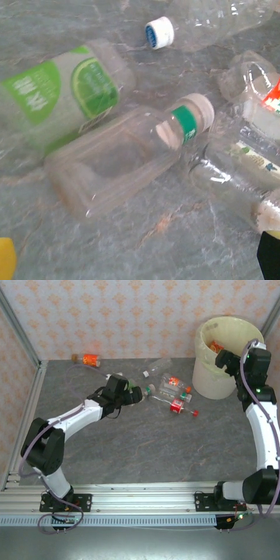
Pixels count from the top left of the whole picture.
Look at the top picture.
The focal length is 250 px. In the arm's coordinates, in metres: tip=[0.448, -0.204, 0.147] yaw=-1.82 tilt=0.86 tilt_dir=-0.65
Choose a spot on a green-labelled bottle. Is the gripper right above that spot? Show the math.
Green-labelled bottle: pixel (60, 94)
Spot straight below the gripper: (74, 238)
Gap right in the image ≈ -0.027 m
Gap up in the image ≈ 0.098 m
Image right, in the arm's axes = (cos(yaw), sin(yaw)) = (cos(-1.82), sin(-1.82)) = (-0.247, -0.969)
Image up, in the arm's axes = (-sin(yaw), cos(yaw)) = (0.969, -0.247)
Move = gap right * image right + gap up * image up = -0.027 * (-0.247, -0.969) + 0.098 * (0.969, -0.247) = (0.102, 0.002) m
Goal = tip + move = (0.448, -0.204) + (0.102, 0.002) = (0.550, -0.202) m
Distance to move = sqrt(0.102^2 + 0.002^2) = 0.102 m
Lined up (within 0.02 m)? 0.102 >= 0.02, so no
